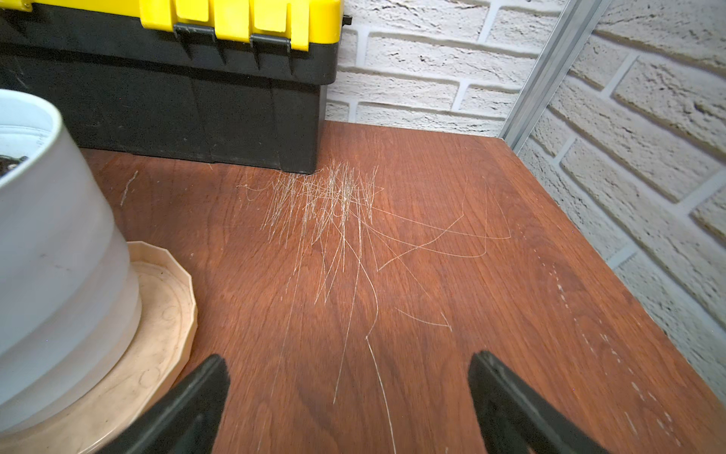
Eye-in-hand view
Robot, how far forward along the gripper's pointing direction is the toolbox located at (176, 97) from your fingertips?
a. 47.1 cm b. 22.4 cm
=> b
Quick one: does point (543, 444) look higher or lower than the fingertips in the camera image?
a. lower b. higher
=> a
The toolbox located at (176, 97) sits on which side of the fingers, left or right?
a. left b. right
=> a
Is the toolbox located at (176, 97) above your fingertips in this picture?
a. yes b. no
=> a
